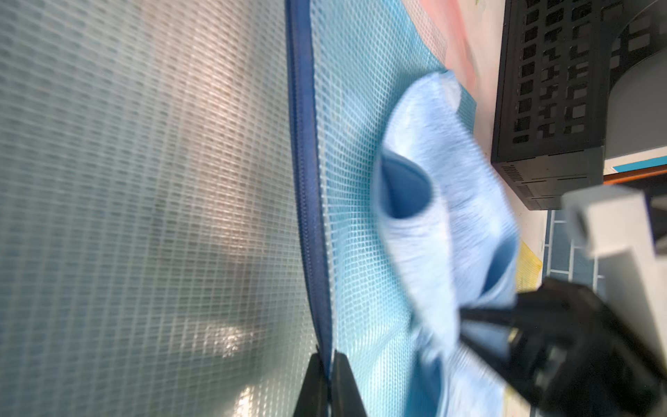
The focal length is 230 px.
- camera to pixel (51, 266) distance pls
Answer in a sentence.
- Pixel (51, 266) appears at a camera distance of 59 mm.
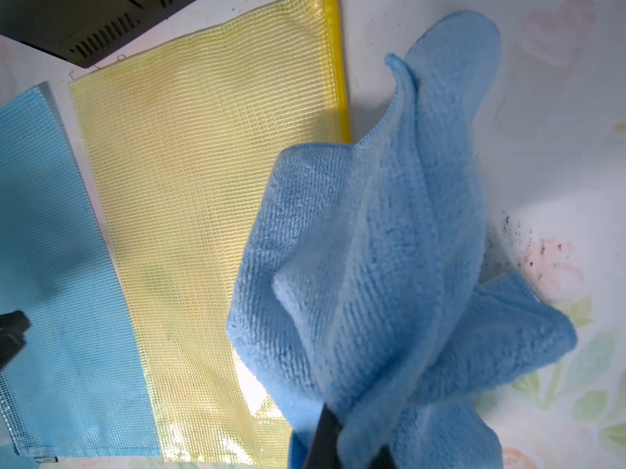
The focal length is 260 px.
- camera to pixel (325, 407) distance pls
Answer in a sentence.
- Pixel (325, 407) appears at a camera distance of 76 mm.
